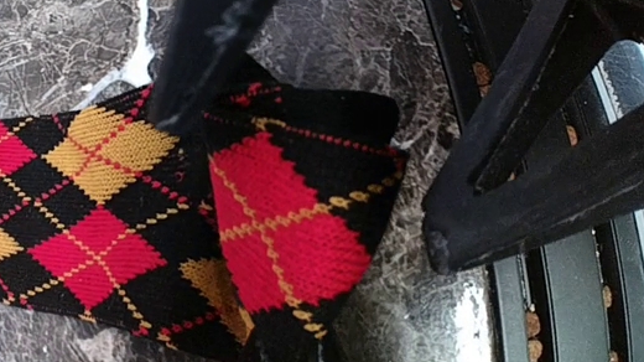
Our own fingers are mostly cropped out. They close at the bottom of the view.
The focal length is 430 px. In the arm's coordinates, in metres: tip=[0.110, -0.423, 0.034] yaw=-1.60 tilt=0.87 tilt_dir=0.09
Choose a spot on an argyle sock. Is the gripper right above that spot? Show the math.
Argyle sock: at (108, 205)
Going straight down, the gripper lands at: (292, 356)
Gap right in the picture: about -0.064 m
Gap up in the picture: about 0.045 m
Picture right, in the arm's axes = (cos(yaw), sin(yaw)) = (cos(-1.60), sin(-1.60)) = (-0.029, -1.000)
Picture up, in the arm's axes = (-sin(yaw), cos(yaw)) = (1.000, -0.029)
Move = gap right * picture right + gap up * picture up = -0.064 * (-0.029, -1.000) + 0.045 * (1.000, -0.029) = (0.047, 0.063) m
Target = tip + move = (0.110, -0.423) + (0.047, 0.063) = (0.157, -0.360) m
Distance to move = sqrt(0.047^2 + 0.063^2) = 0.079 m
Lined up (within 0.02 m)? 0.079 >= 0.02, so no
